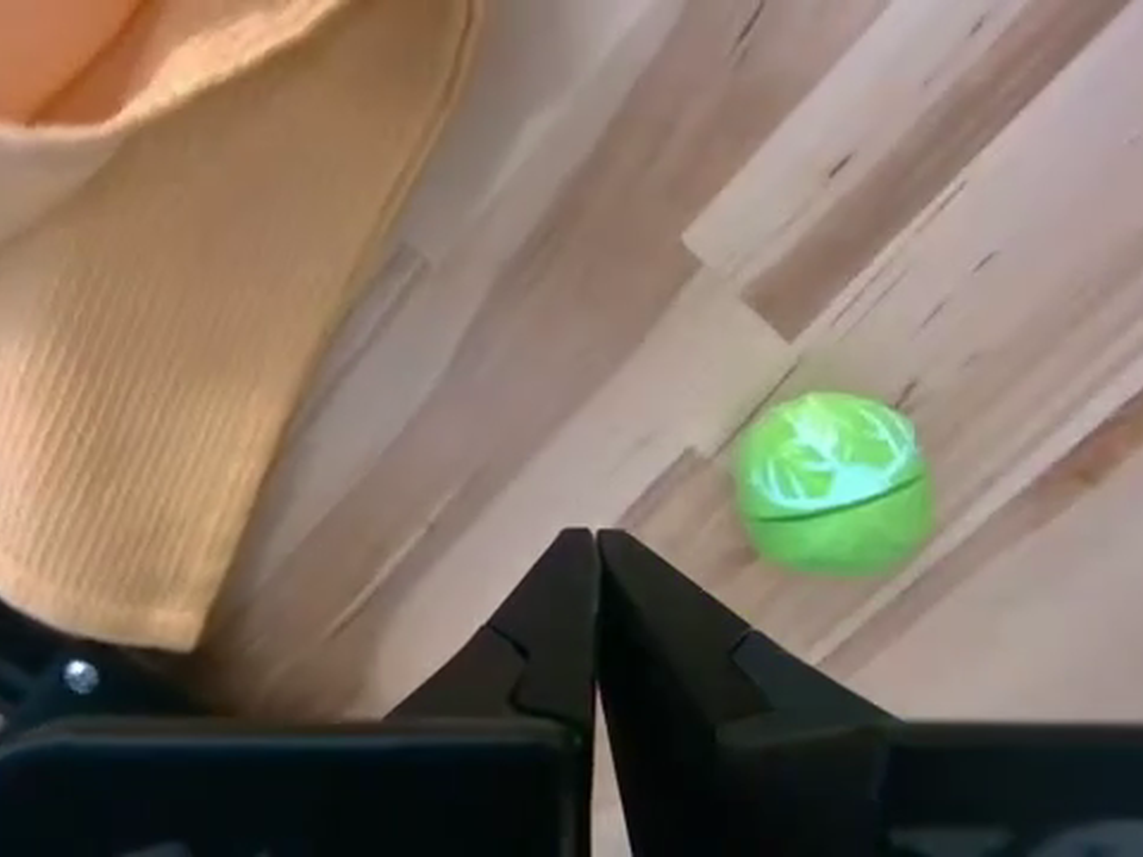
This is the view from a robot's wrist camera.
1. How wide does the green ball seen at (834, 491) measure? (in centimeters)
about 4.8 centimeters
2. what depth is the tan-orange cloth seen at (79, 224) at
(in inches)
about 7.4 inches
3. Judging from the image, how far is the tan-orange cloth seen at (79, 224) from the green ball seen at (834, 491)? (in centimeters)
about 19.7 centimeters
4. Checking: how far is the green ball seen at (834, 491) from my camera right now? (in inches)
about 7.6 inches
